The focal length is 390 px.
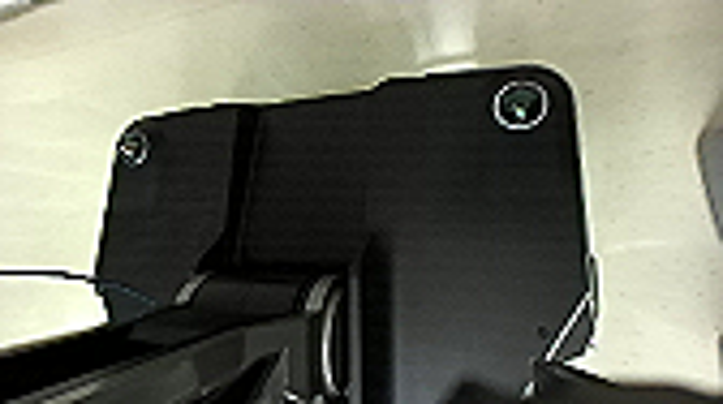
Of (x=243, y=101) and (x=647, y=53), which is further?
(x=243, y=101)

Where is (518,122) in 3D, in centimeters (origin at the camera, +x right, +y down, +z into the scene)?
(16.7, -8.4, 41.0)

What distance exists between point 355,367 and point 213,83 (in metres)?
0.757

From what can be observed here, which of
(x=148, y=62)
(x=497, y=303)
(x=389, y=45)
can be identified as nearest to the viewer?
(x=497, y=303)

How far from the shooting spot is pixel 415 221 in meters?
0.425

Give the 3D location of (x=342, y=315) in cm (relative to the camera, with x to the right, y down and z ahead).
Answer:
(-1.8, 11.0, 37.3)

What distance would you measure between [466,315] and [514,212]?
0.117m

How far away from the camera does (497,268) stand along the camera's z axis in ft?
1.311

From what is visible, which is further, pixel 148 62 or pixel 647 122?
pixel 148 62

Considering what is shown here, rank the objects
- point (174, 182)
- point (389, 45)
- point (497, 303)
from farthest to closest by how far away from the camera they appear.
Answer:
point (389, 45)
point (174, 182)
point (497, 303)

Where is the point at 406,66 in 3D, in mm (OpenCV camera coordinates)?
(91, -266, 763)

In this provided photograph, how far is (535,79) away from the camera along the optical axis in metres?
0.414

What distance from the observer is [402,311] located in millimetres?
409

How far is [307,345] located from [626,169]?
1.886 feet

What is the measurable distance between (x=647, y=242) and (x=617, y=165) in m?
0.128

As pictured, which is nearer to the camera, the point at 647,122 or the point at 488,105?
the point at 488,105

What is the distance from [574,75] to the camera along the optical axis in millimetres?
662

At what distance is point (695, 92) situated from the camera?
1.983 feet

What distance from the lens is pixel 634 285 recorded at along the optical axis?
23.46 inches

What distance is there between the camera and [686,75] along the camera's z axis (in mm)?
610

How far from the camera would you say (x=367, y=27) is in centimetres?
79.4

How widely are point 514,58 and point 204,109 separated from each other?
0.534 m

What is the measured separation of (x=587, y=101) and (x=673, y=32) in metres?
0.161
